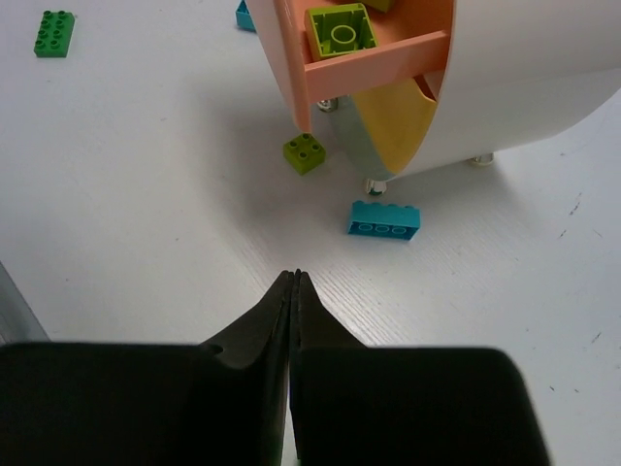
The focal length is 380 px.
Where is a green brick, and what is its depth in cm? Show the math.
Pixel: (340, 31)
Opposite edges: (307, 36), (370, 22)
Apparent size = sqrt((370 - 307)^2 + (36 - 22)^2) = 65 px
True size: about 3.5 cm
Distance from the camera = focal length * true size / apparent size = 380 * 3.5 / 65 = 20.5 cm
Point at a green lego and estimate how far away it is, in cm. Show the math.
Pixel: (54, 29)
Opposite edges: (39, 31), (70, 38)
Apparent size = sqrt((70 - 39)^2 + (38 - 31)^2) = 32 px
True size: about 3.5 cm
Distance from the camera = focal length * true size / apparent size = 380 * 3.5 / 32 = 41.6 cm
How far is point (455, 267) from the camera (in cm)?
36.6
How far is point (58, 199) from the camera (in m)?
0.370
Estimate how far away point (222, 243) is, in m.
0.363
